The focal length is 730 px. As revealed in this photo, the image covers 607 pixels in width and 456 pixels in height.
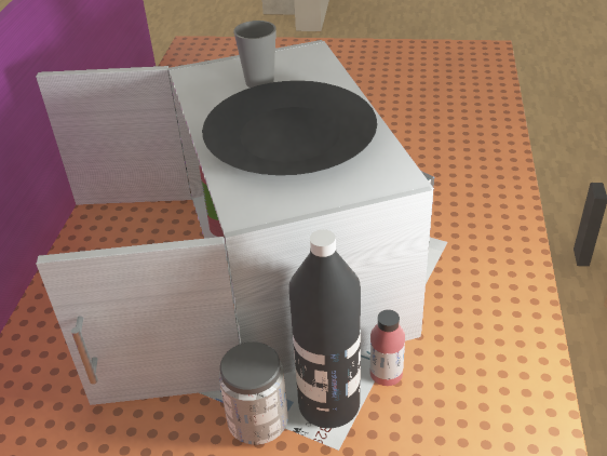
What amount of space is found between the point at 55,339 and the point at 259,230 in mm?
461

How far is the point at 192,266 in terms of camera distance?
0.908 m

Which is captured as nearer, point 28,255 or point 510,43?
point 28,255

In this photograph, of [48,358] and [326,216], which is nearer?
[326,216]

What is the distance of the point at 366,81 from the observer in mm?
1746

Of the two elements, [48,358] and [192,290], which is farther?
[48,358]

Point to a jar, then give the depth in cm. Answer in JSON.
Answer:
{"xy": [254, 392], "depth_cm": 92.7}

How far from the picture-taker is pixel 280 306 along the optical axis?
100.0 cm

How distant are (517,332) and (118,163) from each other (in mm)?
767

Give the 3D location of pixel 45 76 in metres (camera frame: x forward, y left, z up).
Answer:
(1.244, 0.440, 0.259)

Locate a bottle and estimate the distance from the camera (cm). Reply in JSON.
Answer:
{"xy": [326, 334], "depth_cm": 89.0}

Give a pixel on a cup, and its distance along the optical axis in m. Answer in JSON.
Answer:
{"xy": [256, 51], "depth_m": 1.121}

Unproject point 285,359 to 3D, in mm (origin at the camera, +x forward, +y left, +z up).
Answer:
(1072, 26, -192)

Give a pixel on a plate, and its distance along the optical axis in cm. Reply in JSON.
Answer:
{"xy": [289, 128], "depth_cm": 107.3}

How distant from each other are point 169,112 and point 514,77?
868 millimetres

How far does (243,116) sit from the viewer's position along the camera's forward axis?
1.097 meters

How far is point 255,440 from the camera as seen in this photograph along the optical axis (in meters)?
0.987

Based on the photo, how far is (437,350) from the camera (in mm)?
1112

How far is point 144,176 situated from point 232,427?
0.575 metres

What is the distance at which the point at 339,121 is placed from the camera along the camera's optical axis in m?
1.077

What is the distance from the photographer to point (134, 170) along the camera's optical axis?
137.3 cm
